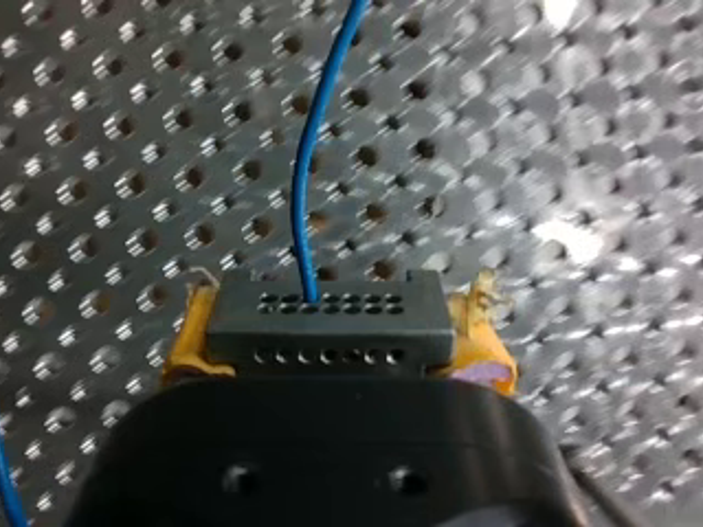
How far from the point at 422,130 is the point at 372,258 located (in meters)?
0.05

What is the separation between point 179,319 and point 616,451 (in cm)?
15.9

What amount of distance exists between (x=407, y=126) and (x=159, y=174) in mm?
85

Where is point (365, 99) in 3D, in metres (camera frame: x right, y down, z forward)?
(0.005, -0.054, 0.220)

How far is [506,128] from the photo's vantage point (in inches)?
8.66

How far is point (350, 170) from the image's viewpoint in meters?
0.22

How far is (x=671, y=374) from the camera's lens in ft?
0.76

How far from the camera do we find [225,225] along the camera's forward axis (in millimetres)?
223

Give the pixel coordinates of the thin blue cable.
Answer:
(306, 165)

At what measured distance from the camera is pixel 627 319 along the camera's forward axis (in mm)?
230

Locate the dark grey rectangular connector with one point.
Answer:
(326, 321)

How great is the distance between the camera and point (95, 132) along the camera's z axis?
0.718ft

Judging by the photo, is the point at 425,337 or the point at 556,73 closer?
the point at 425,337

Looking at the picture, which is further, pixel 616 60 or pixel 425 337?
pixel 616 60

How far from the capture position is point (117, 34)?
0.22m

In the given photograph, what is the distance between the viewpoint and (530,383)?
0.759ft

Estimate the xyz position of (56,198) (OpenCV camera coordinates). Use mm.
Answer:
(-100, -22, 221)

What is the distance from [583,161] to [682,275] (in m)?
0.05
